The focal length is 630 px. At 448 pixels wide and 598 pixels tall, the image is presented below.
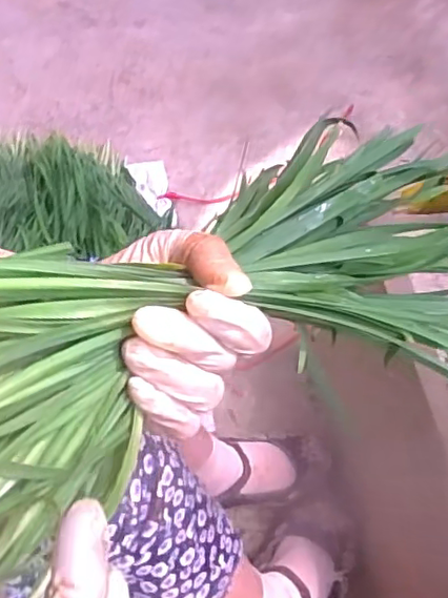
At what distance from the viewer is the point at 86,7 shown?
153.8 cm

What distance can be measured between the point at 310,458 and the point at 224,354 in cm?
56.4

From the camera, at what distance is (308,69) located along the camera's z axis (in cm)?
153.6

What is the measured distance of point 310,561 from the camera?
730mm

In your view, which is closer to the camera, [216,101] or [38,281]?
[38,281]

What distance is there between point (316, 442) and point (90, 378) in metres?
0.605

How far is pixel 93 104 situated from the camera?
1.310 metres

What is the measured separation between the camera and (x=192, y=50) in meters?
1.527

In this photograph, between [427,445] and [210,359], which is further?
[427,445]

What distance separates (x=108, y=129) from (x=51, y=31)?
1.276 feet

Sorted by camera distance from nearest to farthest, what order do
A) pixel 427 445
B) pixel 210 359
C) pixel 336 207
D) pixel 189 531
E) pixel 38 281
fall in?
pixel 38 281, pixel 210 359, pixel 336 207, pixel 189 531, pixel 427 445

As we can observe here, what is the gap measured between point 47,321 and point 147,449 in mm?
157

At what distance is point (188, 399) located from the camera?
0.296 metres

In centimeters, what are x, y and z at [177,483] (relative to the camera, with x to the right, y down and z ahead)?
(-3.4, 12.1, 42.5)

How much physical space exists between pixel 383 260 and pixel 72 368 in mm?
173

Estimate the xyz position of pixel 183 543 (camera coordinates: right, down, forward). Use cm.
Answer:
(-3.1, 16.4, 44.1)

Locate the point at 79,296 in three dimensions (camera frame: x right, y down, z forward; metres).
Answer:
(-0.065, -0.001, 0.271)

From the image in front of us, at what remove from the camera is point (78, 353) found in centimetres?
26.5

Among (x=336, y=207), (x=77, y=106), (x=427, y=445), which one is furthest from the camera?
(x=77, y=106)

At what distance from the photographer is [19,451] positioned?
0.844 ft

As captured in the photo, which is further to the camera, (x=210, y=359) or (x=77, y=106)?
(x=77, y=106)

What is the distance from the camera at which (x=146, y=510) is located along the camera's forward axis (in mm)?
397

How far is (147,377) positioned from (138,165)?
0.944 meters
